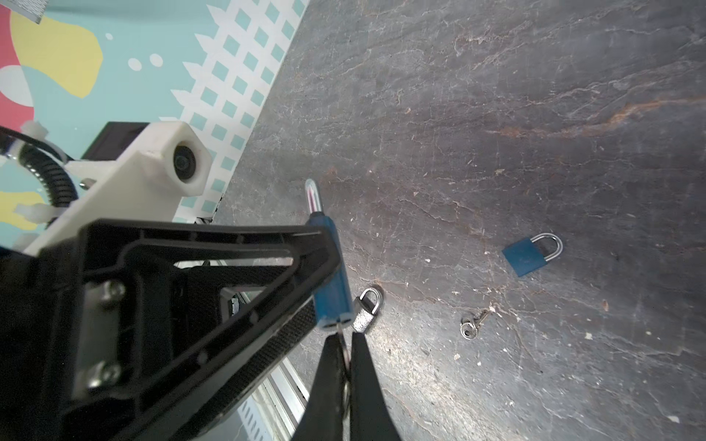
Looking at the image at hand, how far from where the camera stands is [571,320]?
7.72 inches

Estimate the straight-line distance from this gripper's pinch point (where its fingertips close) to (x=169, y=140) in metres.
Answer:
0.126

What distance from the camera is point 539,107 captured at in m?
0.243

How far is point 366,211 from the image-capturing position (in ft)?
1.106

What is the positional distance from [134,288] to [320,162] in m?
0.354

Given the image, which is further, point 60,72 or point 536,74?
point 60,72

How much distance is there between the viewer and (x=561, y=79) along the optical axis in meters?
0.238

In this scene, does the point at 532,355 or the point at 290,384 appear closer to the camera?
the point at 532,355

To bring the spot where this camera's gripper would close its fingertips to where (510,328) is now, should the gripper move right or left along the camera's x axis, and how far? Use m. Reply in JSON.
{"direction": "right", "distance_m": 0.145}

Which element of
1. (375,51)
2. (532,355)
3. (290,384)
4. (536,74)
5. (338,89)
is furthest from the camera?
(338,89)

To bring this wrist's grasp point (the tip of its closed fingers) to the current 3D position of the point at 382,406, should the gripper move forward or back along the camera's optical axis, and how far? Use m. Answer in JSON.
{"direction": "back", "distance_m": 0.033}

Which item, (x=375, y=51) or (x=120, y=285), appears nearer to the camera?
(x=120, y=285)

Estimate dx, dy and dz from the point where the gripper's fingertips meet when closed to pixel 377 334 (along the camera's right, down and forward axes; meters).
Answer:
(0.036, 0.084, 0.193)

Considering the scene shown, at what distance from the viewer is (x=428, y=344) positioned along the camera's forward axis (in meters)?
0.253

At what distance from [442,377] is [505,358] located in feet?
0.200

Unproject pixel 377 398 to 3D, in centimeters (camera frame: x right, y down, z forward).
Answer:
(0.8, 4.5, 6.4)

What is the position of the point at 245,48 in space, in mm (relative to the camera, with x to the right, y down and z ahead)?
(-244, -365, 592)

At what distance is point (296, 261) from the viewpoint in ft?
0.269

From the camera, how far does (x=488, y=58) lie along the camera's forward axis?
11.25 inches

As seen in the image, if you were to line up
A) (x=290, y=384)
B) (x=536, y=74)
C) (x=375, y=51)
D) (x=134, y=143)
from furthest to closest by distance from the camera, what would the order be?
(x=375, y=51), (x=290, y=384), (x=536, y=74), (x=134, y=143)

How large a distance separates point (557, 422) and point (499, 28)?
36.3 centimetres

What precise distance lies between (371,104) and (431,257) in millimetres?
232

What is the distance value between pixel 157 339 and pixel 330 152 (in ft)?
1.175

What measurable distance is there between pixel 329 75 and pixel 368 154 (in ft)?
0.648

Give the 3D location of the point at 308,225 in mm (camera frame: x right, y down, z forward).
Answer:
(-14, 5, 89)

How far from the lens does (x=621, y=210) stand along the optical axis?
194 millimetres

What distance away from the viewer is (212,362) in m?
0.067
